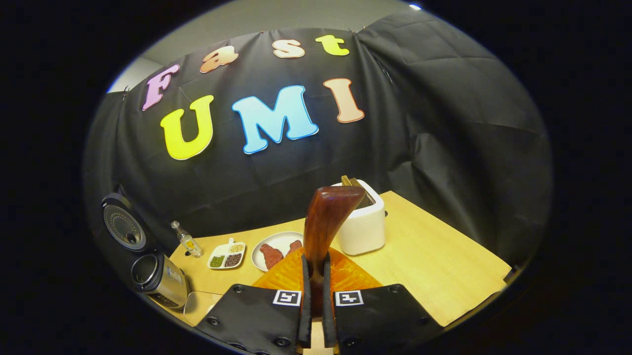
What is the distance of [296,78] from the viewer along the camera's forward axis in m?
0.67

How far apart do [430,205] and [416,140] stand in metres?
0.43

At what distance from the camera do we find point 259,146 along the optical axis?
2.304 ft

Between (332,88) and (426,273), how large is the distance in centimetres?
97.3

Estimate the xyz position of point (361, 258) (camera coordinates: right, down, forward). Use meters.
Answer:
(0.119, 0.236, 0.366)

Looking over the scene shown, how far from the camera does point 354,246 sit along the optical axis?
36.6 centimetres

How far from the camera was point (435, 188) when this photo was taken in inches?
26.49

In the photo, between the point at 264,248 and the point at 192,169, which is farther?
the point at 192,169

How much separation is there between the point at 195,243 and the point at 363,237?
2.087 feet

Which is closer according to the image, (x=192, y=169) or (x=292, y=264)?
(x=292, y=264)

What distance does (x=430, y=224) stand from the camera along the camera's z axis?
391 mm

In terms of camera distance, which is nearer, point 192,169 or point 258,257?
point 258,257

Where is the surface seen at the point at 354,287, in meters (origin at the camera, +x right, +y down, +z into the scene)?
(0.023, 0.073, 0.073)

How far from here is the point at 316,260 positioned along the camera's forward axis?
10.3 cm

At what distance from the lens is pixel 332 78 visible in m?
0.72

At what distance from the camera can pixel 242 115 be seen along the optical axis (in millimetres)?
640

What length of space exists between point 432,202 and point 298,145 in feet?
2.66

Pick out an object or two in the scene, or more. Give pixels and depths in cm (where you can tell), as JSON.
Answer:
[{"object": "little bottle", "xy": [186, 240]}, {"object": "rice cooker", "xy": [156, 276]}, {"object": "wooden spoon", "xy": [323, 224], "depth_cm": 8.9}, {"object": "desk", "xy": [434, 261], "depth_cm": 25.7}, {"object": "white toaster", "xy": [362, 229], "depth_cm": 34.3}, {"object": "plate", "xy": [279, 244], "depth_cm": 48.5}]
